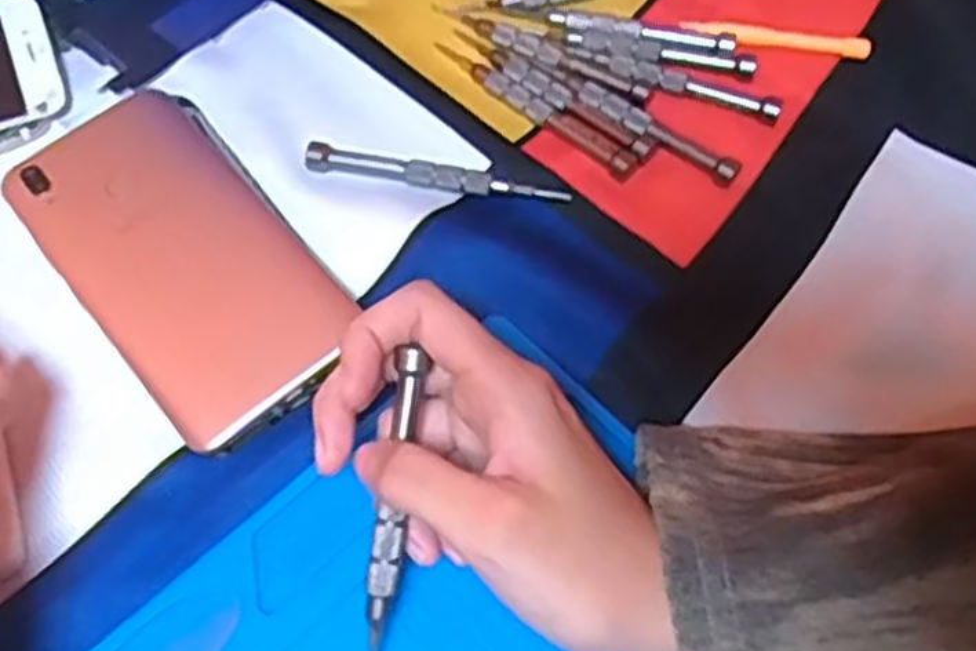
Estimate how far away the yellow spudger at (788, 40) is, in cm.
44.2
